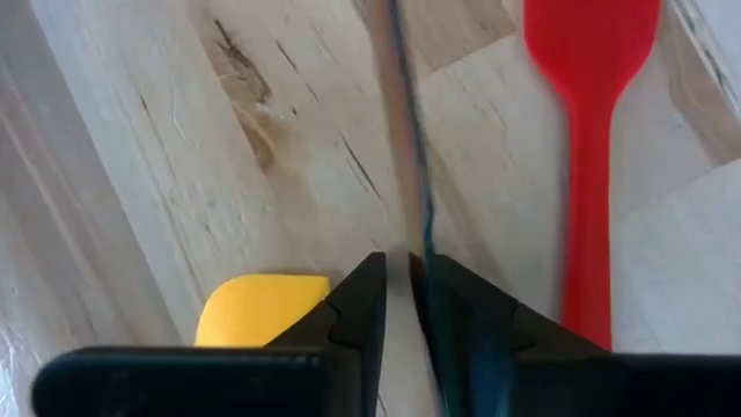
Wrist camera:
Operator: How far up or down in the gripper frame must the TCP shift to be aligned with the red spatula near column 585, row 70?
1) 0.06 meters down 2) 0.06 meters up
Robot: 2
Operator: What's the fingertip-to-target distance if the target is the thin strip near column 408, row 174? Round it.
Robot: 0.03 meters
Operator: Tell me if the red spatula near column 585, row 70 is further right than the fingers.
1) Yes 2) No
Robot: 1
